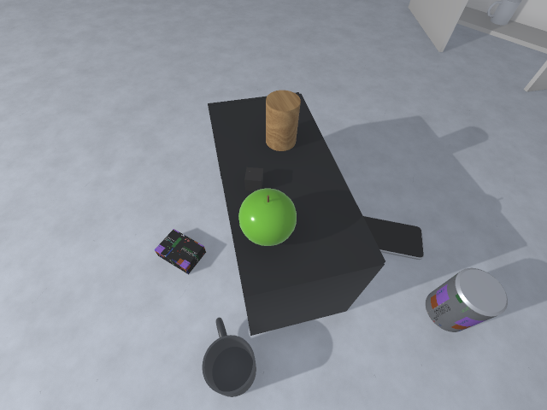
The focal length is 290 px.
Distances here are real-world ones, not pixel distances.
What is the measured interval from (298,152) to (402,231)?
0.306 metres

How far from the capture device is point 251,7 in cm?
125.7

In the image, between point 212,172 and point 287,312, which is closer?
point 287,312

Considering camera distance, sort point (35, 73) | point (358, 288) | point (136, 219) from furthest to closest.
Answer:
1. point (35, 73)
2. point (136, 219)
3. point (358, 288)

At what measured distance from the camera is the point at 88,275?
546 mm

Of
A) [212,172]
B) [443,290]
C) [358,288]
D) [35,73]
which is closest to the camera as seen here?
[358,288]

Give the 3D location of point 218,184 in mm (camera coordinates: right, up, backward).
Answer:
(-129, 49, -682)

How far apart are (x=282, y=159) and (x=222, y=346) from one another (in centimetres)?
30.5

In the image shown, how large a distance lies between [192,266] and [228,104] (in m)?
0.310

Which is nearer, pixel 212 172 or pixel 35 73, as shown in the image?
pixel 212 172

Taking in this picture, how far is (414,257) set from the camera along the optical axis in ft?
1.896

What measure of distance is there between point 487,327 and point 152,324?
583 millimetres

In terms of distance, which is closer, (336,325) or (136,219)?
(336,325)

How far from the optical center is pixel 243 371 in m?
0.458

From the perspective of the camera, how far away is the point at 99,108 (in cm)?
83.3

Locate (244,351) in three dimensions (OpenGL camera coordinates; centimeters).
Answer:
(-4.8, -23.9, -47.5)

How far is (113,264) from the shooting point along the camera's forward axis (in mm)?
560

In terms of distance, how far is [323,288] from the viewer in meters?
0.373

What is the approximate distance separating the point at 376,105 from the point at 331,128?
0.185m

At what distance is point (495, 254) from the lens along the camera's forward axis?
0.595 meters

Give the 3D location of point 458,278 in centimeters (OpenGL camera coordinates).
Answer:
(28.4, -11.3, -44.7)

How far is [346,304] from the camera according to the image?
47.8 cm

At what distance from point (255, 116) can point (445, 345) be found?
50.9 cm
